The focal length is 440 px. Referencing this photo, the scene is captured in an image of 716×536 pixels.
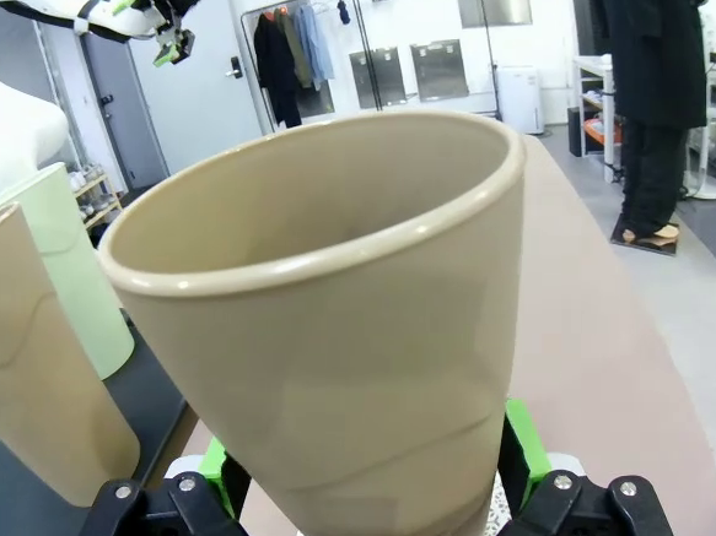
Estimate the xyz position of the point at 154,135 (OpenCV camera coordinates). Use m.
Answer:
(-2.093, -1.378, 4.120)

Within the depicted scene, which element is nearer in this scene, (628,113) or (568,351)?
(568,351)

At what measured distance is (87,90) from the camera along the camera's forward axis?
3.936m

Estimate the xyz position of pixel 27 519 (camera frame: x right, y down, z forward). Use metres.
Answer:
(-0.203, 0.149, 0.184)

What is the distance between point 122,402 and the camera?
0.892ft

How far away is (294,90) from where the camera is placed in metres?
3.649

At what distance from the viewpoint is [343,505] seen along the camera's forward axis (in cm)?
8.0

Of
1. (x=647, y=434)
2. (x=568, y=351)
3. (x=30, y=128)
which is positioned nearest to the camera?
(x=647, y=434)

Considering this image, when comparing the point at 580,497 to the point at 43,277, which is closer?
the point at 580,497

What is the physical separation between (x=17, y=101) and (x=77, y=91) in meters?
4.367

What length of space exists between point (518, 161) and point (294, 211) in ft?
0.218

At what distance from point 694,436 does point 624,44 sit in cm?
178.2

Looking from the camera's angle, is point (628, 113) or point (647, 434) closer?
point (647, 434)

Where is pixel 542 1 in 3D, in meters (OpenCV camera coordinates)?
(1.474, -2.187, 2.950)

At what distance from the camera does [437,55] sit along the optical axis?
339.3cm

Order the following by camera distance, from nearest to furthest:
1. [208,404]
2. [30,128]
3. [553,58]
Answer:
1. [208,404]
2. [30,128]
3. [553,58]

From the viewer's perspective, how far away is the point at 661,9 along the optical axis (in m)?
1.143

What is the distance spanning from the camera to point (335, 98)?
3.729 m

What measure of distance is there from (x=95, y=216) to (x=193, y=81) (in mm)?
1693

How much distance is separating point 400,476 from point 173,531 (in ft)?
0.193

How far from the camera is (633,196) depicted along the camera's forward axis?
5.730 feet

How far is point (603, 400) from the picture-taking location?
0.648ft

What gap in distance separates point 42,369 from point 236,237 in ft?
0.453
